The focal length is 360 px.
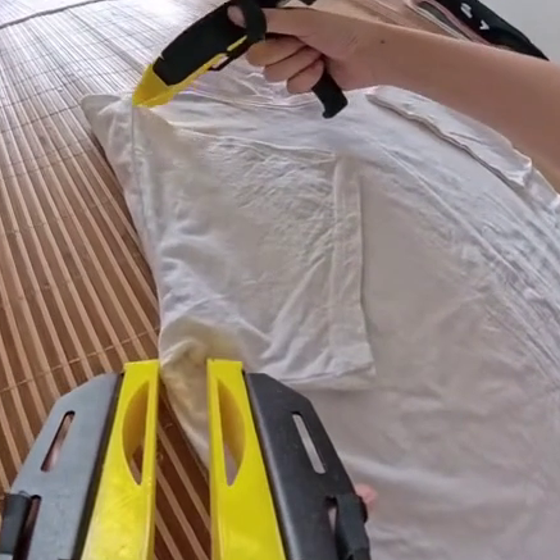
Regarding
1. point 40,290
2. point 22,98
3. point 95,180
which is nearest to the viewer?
point 40,290

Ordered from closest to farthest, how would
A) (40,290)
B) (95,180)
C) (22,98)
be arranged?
(40,290), (95,180), (22,98)

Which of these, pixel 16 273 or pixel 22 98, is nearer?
pixel 16 273

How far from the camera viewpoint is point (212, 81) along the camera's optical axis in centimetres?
46.9

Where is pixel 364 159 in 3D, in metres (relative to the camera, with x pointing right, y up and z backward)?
(0.103, 0.143, -0.431)

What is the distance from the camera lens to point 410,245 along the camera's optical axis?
1.195 ft

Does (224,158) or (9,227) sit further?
(224,158)

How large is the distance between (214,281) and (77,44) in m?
0.572

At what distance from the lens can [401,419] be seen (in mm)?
257

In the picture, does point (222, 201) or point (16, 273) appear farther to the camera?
point (222, 201)

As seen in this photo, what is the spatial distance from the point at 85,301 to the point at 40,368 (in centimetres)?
6.3

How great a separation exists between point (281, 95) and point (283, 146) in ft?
0.409

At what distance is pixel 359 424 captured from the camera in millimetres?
246

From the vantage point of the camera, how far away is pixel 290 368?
0.823ft

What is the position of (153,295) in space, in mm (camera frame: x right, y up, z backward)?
(-95, -9, -263)

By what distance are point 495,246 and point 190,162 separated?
0.351 m

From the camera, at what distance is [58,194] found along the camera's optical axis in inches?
12.09

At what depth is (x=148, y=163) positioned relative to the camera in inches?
13.52

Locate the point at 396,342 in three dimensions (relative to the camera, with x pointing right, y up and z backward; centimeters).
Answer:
(9.6, -4.7, -29.3)

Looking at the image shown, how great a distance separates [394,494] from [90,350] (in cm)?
24.1

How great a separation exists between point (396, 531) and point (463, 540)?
64mm

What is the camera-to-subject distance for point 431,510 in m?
0.225

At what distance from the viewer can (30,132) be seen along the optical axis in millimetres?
360
